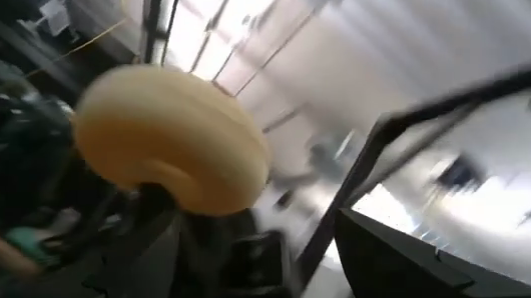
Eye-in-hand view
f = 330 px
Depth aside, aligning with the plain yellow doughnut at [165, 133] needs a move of 3.2 cm left and 2.9 cm up.
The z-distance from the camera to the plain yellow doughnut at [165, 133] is 10.7 cm.
